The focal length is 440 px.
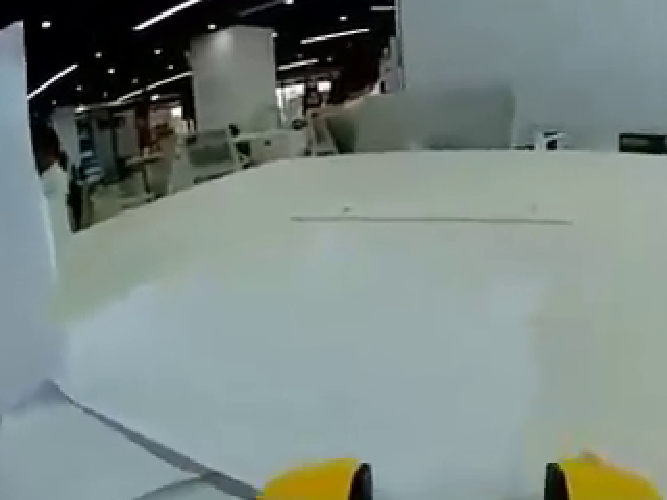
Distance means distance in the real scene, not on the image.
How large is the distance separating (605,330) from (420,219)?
0.262 metres

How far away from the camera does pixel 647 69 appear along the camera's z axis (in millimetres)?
972

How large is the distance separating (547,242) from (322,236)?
0.212m

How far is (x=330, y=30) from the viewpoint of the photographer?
5.073 metres

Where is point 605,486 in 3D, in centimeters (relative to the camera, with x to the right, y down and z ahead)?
(5.8, 5.5, 7.5)

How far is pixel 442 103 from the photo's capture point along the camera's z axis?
3.518 feet

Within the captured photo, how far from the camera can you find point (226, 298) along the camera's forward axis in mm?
314

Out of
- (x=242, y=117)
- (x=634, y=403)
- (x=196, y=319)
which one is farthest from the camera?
(x=242, y=117)

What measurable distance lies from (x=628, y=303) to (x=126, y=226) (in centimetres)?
70.8

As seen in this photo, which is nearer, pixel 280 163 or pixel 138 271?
pixel 138 271

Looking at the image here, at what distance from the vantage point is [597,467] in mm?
82

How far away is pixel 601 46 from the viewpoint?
1.004 metres

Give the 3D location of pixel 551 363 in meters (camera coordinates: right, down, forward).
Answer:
(0.096, 0.052, 0.175)

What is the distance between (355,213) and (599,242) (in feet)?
0.885

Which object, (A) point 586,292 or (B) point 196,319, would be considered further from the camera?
(B) point 196,319

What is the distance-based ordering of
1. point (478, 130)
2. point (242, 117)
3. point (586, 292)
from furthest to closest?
point (242, 117)
point (478, 130)
point (586, 292)

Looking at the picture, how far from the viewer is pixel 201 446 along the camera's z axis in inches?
6.45

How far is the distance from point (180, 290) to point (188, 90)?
589.4 centimetres

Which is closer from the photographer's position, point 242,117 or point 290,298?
point 290,298

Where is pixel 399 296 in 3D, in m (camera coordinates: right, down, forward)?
(0.041, 0.029, 0.273)

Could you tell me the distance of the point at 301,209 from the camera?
0.559 metres

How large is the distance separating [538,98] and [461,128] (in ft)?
0.981

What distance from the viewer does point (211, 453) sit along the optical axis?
0.524 ft
